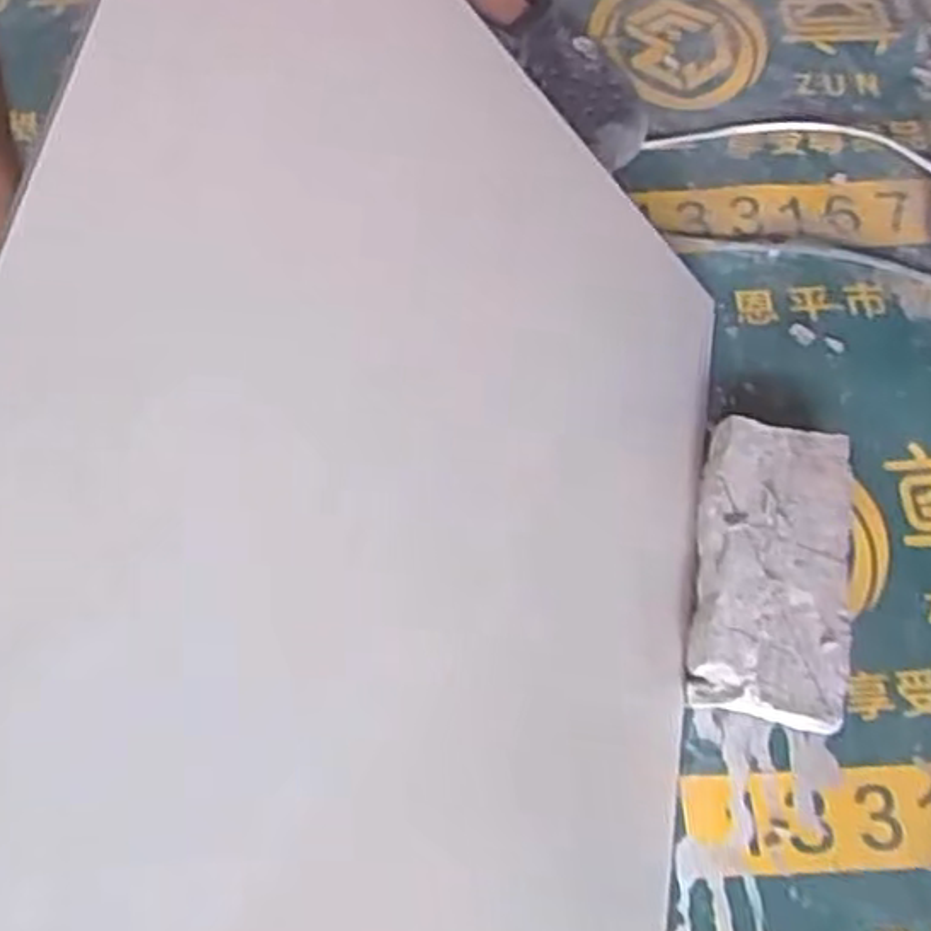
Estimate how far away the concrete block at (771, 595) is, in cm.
79.3
